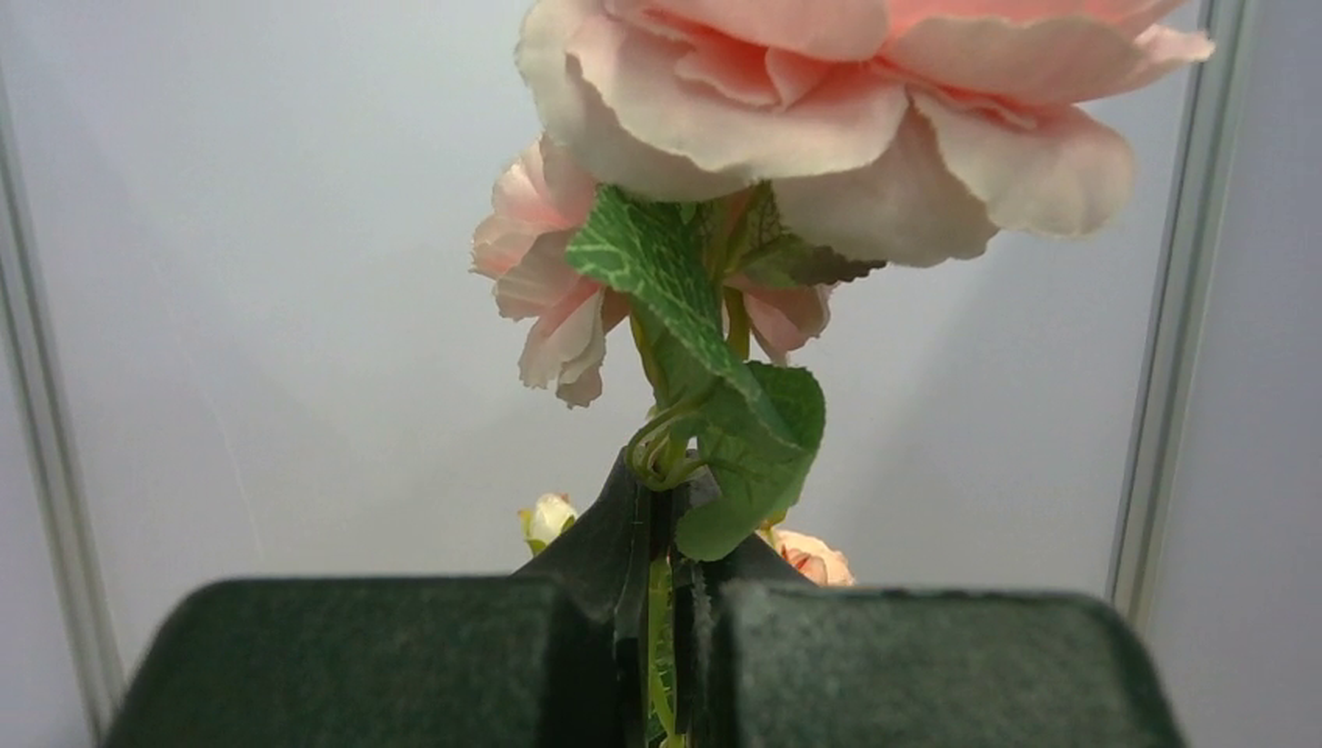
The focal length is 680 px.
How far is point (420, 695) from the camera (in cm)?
3.1
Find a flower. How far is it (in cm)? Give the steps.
Position in the image: (538, 525)
Endpoints: (524, 535), (569, 504)
Apparent size = √((569 − 524)² + (535 − 504)²) = 55 px
Physical size ≈ 2.3 cm
Depth = focal length × physical size / apparent size = 680 × 2.3 / 55 = 28.4 cm
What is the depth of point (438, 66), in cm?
65.5
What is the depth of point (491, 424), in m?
0.731
